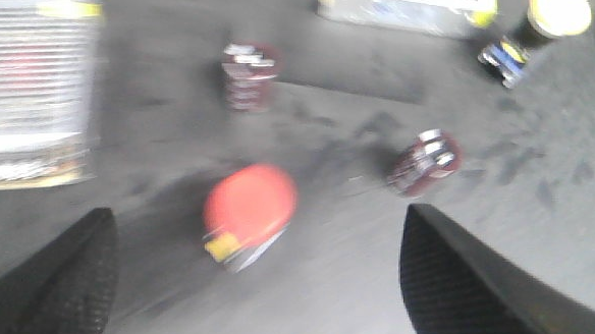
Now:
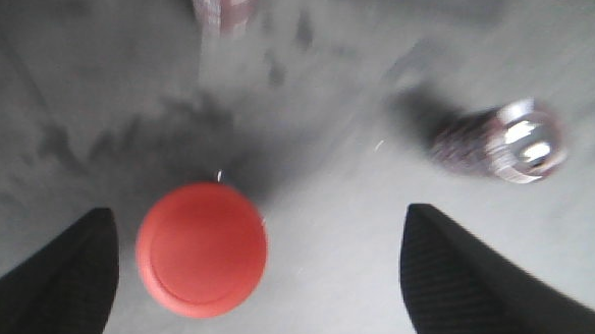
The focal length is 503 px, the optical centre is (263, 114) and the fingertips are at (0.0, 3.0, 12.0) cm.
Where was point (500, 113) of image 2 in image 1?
[421, 137]
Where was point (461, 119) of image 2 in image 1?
[402, 153]
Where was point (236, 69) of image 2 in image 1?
[257, 136]
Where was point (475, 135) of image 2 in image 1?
[408, 154]
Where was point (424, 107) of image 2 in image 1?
[380, 154]
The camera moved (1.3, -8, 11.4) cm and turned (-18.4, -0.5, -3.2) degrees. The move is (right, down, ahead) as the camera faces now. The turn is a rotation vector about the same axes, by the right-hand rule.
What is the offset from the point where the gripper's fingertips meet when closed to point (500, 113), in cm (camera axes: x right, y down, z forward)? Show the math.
Match in image 1: (421, 137)
Lens distortion: small
Without the rotation = (421, 137) rotated by (18.4, 0.5, 3.2) degrees = (435, -19)
Shift in y = -19 - 113 = -132 px
Pixels from centre = -19 - 114 = -133 px
Depth = (focal length · move down - pixels from centre · move ahead) / shift = (503 · (-8) - (-133) · 11.4) / (-132) = (-4024 - (-1516.2)) / (-132) = -2507.8 / (-132) = 19.0 cm
Right of the camera = (x - centre x) · depth / focal length = (500 - 263) · 19.0 / 503 = 9.0 cm
Down from the camera = (y - centre y) · depth / focal length = (113 - 114) · 19.0 / 503 = 0.0 cm
Offset = (right, down, depth) - fingertips = (9.0, 0.0, 19.0) - (0.0, 3.0, 12.0) = (9.0, -3.0, 7.0) cm
Would the fingertips close on that exact spot? no
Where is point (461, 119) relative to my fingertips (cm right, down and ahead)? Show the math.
Match in image 1: (402, 153)
Lens distortion: small
Without the rotation = (402, 153) rotated by (18.4, 0.5, 3.2) degrees = (412, -3)
Shift in y = -3 - 119 = -122 px
Pixels from centre = -3 - 114 = -117 px
Depth = (focal length · move down - pixels from centre · move ahead) / shift = (503 · (-8) - (-117) · 11.4) / (-122) = (-4024 - (-1333.8)) / (-122) = -2690.2 / (-122) = 22.1 cm
Right of the camera = (x - centre x) · depth / focal length = (461 - 263) · 22.1 / 503 = 8.7 cm
Down from the camera = (y - centre y) · depth / focal length = (119 - 114) · 22.1 / 503 = 0.2 cm
Offset = (right, down, depth) - fingertips = (8.7, 0.2, 22.1) - (0.0, 3.0, 12.0) = (8.7, -2.8, 10.1) cm
Would the fingertips close on that exact spot? no
